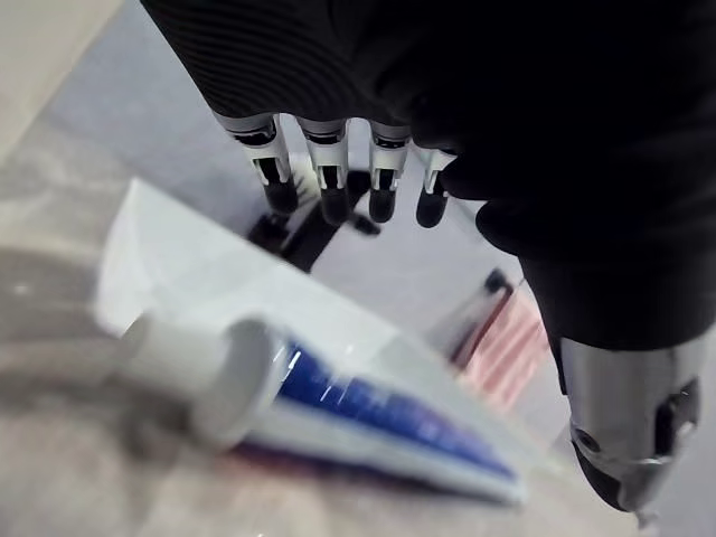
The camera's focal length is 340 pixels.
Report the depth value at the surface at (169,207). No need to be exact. I'd estimate 35 centimeters.
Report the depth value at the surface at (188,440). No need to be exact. I'd estimate 11 centimeters.
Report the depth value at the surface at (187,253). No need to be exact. I'd estimate 37 centimeters.
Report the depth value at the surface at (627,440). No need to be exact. I'd estimate 9 centimeters.
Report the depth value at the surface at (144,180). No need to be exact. I'd estimate 42 centimeters.
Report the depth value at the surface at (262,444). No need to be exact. I'd estimate 11 centimeters.
